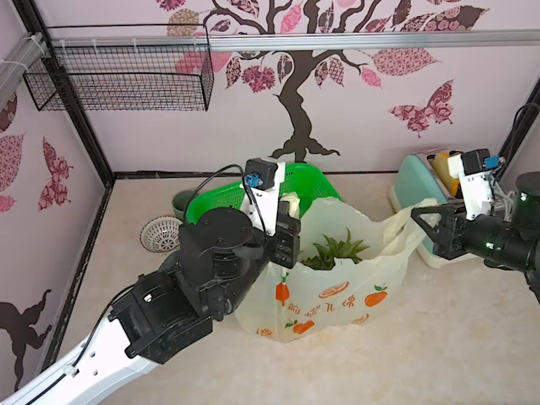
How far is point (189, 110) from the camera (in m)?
0.888
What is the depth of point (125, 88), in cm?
95.3
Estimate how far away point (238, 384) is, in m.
0.857
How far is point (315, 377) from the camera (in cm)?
86.3
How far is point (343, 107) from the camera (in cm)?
110.5
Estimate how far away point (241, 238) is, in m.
0.401
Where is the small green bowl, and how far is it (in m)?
(182, 200), 1.072 m
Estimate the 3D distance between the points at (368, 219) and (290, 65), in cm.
47.9
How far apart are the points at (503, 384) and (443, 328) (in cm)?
15.4
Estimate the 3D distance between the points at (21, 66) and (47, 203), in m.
0.317
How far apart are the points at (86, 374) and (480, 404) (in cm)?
76.0
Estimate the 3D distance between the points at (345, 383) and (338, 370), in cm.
2.8
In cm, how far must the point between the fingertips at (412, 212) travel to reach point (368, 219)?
12.5
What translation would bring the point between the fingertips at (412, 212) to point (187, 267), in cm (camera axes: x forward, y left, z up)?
-21.8, 30.3, -5.8
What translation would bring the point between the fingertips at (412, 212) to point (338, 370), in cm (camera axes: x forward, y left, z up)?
22.5, 8.5, -33.6
